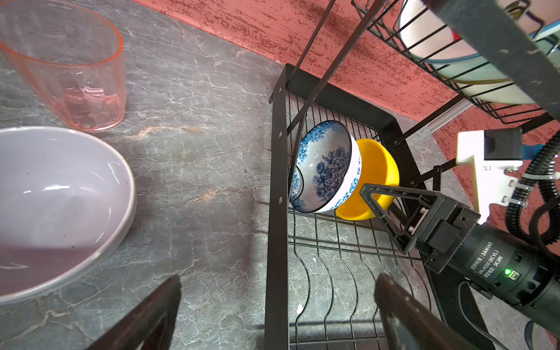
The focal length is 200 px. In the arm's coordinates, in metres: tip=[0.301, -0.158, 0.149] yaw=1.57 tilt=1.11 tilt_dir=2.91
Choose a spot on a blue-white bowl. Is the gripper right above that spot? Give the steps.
Blue-white bowl: at (327, 171)
Spot straight below the gripper: (217, 303)
Offset right in the image ≈ 0.128 m
Offset up in the image ≈ 0.156 m
Image right, in the arm's axes = (cos(yaw), sin(yaw)) = (cos(1.57), sin(1.57)) = (0.001, 1.000)
Image up, in the arm's axes = (-sin(yaw), cos(yaw)) = (-1.000, 0.001)
Move = offset right × image right + offset up × image up = 0.128 × (0.001, 1.000) + 0.156 × (-1.000, 0.001) = (-0.156, 0.128) m
Goal = tip + move = (0.301, -0.158) + (-0.156, 0.128) = (0.145, -0.030) m
Distance to move = √((-0.156)² + 0.128²) = 0.202 m
Lined up (within 0.02 m)? 0.202 ≥ 0.02, so no
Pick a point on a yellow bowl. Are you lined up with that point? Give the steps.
Yellow bowl: at (380, 170)
Spot straight below the gripper: (217, 303)
Offset right in the image ≈ 0.156 m
Offset up in the image ≈ 0.127 m
Image right, in the arm's axes = (cos(yaw), sin(yaw)) = (cos(1.57), sin(1.57)) = (0.001, 1.000)
Image up, in the arm's axes = (-sin(yaw), cos(yaw)) = (-1.000, 0.001)
Move = offset right × image right + offset up × image up = 0.156 × (0.001, 1.000) + 0.127 × (-1.000, 0.001) = (-0.127, 0.156) m
Goal = tip + move = (0.301, -0.158) + (-0.127, 0.156) = (0.174, -0.002) m
Distance to move = √((-0.127)² + 0.156²) = 0.201 m
Lined up (within 0.02 m)? 0.201 ≥ 0.02, so no
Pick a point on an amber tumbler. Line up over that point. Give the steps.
Amber tumbler: at (80, 89)
Spot straight below the gripper: (217, 303)
Offset right in the image ≈ -0.158 m
Offset up in the image ≈ 0.150 m
Image right, in the arm's axes = (cos(yaw), sin(yaw)) = (cos(1.57), sin(1.57)) = (0.001, 1.000)
Image up, in the arm's axes = (-sin(yaw), cos(yaw)) = (-1.000, 0.001)
Move = offset right × image right + offset up × image up = -0.158 × (0.001, 1.000) + 0.150 × (-1.000, 0.001) = (-0.150, -0.158) m
Goal = tip + move = (0.301, -0.158) + (-0.150, -0.158) = (0.151, -0.316) m
Distance to move = √((-0.150)² + (-0.158)²) = 0.218 m
Lined up to begin with (within 0.02 m)? 0.218 ≥ 0.02, so no
